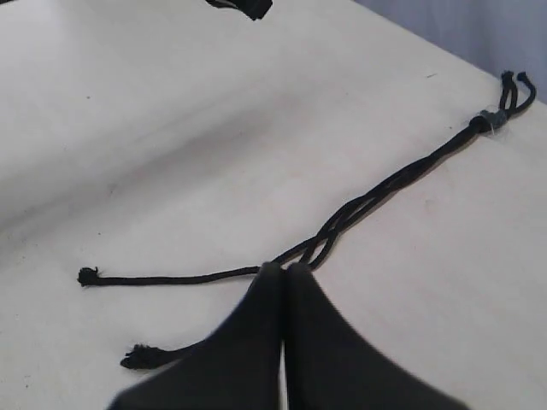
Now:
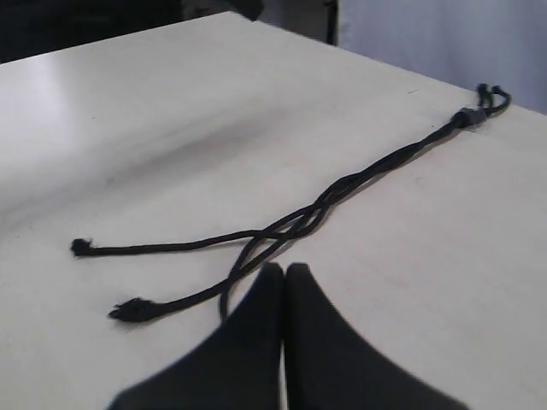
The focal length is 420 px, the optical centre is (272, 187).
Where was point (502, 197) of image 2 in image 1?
[511, 229]
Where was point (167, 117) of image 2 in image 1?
[168, 100]
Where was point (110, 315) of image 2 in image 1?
[122, 364]
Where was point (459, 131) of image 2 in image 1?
[477, 136]
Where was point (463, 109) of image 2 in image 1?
[482, 113]
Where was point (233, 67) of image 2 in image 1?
[239, 27]
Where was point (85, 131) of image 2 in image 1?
[82, 116]
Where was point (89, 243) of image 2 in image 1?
[95, 271]
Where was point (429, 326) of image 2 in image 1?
hidden
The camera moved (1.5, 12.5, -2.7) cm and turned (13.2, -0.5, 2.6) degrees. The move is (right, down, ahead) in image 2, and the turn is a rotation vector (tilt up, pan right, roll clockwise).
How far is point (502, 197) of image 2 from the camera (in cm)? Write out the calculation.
Match in image 1: (511, 229)
Lens distortion: small
Without the rotation = (511, 229) rotated by (-13.2, 0.5, -2.6) degrees = (532, 319)
Disparity in y = 319 − 197 = 122 px
Pixels from centre = 319 − 187 = 132 px
Depth = (focal length × move down − pixels from centre × move ahead) / disparity = (420 × 12.5 − 132 × (-2.7)) / 122 = (5250 − (-356.4)) / 122 = 5606.4 / 122 = 46.0 cm
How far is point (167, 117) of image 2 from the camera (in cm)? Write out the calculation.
Match in image 1: (168, 100)
Lens distortion: small
Without the rotation = (168, 100) rotated by (-13.2, 0.5, -2.6) degrees = (172, 203)
Disparity in y = 203 − 117 = 86 px
Pixels from centre = 203 − 187 = 16 px
Depth = (focal length × move down − pixels from centre × move ahead) / disparity = (420 × 12.5 − 16 × (-2.7)) / 86 = (5250 − (-43.2)) / 86 = 5293.2 / 86 = 61.5 cm
